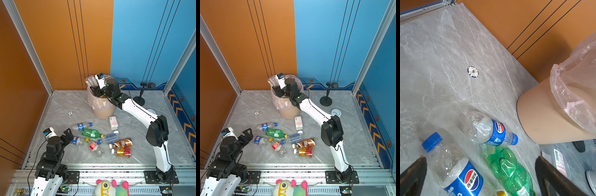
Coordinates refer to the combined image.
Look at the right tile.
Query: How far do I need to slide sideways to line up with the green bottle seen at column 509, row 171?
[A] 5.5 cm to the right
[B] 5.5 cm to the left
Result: A
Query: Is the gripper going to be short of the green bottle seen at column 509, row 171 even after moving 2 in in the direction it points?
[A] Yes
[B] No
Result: A
